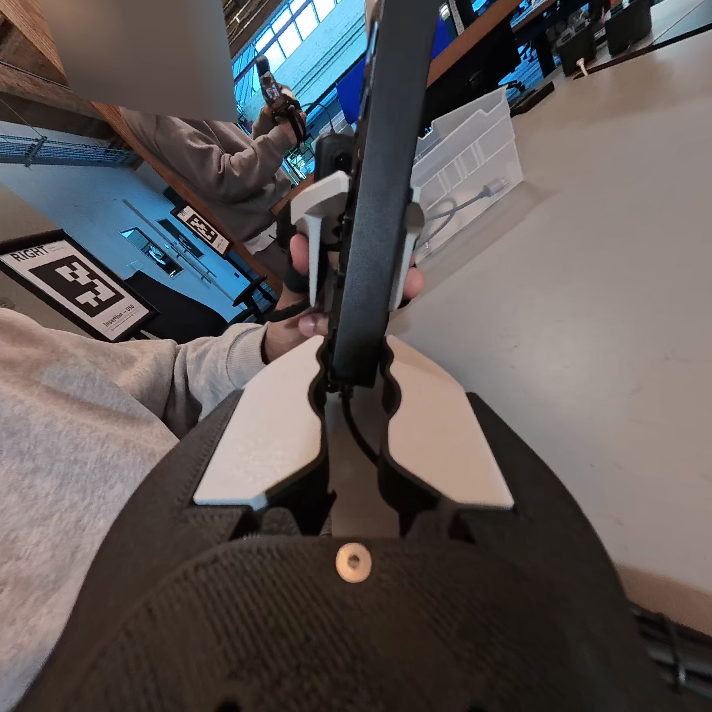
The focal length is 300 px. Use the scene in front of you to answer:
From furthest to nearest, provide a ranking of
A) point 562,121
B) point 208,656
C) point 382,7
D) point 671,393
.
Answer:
point 562,121, point 671,393, point 382,7, point 208,656

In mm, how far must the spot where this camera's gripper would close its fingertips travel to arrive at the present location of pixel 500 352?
128

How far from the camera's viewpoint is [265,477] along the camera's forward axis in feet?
0.224

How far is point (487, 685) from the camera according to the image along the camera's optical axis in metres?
0.039

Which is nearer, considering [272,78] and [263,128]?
[272,78]

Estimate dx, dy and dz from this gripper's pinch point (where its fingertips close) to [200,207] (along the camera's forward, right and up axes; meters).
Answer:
(1.537, -0.874, 0.827)

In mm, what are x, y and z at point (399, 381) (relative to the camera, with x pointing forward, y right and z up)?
(100, 15, -9)

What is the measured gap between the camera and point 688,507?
112mm

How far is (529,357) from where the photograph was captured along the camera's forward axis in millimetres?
199

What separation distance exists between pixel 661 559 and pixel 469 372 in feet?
0.434

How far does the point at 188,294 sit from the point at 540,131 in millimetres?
5015

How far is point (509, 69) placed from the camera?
2.452ft

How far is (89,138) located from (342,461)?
635.7cm

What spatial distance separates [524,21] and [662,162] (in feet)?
9.088

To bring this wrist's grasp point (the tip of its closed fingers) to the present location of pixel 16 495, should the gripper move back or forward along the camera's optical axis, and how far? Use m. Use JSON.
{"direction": "forward", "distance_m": 0.049}

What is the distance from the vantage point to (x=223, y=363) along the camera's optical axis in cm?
33.4

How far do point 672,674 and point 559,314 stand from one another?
0.177m

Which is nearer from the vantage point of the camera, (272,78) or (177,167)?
(272,78)

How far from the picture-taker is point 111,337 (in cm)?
77.9

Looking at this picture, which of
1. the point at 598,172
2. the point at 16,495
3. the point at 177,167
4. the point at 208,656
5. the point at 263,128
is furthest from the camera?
the point at 263,128

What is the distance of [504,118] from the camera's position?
33.2 centimetres

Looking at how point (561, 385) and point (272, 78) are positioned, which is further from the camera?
point (272, 78)

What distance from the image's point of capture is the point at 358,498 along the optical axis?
209 mm

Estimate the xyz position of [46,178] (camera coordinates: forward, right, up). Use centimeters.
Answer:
(349.2, -362.2, 207.0)

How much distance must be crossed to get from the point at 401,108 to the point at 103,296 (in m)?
1.014

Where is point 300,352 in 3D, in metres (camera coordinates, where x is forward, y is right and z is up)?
(0.115, -0.021, 0.001)

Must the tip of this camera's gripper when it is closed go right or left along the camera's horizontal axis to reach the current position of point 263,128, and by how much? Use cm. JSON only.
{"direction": "left", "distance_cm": 31.0}
